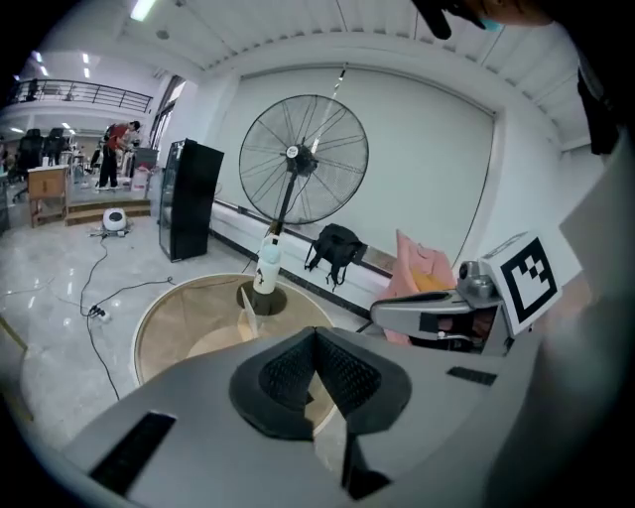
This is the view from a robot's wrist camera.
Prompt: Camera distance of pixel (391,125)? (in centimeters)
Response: 108.9 centimeters

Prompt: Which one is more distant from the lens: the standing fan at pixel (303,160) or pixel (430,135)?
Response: Pixel (430,135)

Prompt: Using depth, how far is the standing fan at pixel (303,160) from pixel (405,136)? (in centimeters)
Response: 112.4 centimeters

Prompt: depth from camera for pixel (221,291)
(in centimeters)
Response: 55.8 centimeters

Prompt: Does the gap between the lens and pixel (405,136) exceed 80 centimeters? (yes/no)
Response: Yes

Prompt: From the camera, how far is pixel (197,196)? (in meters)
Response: 1.079 meters

